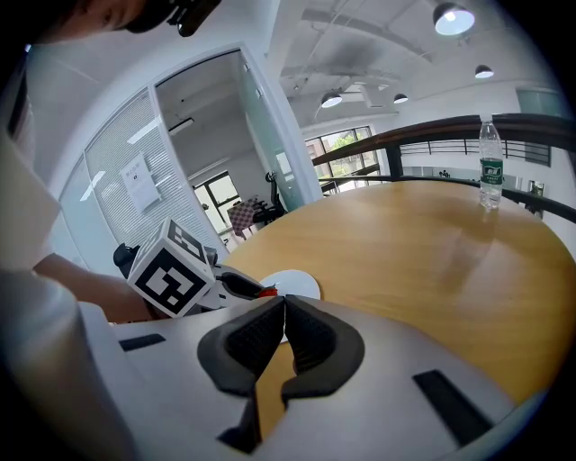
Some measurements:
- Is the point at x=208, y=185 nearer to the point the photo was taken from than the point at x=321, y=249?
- No.
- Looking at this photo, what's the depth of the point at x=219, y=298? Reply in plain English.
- Close to 14.0 cm.
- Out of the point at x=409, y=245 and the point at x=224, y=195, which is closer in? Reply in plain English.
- The point at x=409, y=245 is closest.
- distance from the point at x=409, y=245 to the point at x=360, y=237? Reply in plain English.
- About 11.3 cm apart.
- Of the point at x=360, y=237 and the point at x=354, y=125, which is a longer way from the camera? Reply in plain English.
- The more distant is the point at x=354, y=125.
